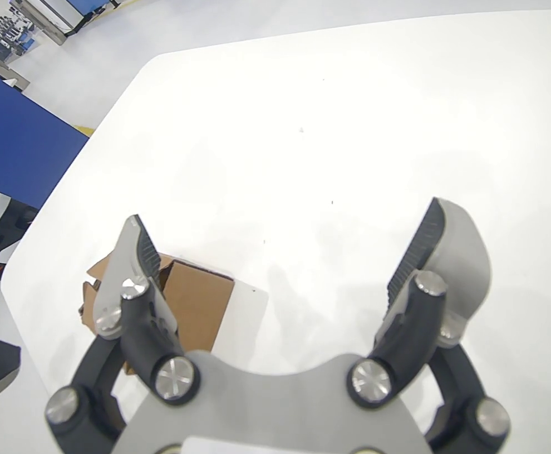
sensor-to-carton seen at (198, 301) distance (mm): 231
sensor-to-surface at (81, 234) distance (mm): 428
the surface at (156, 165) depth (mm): 412
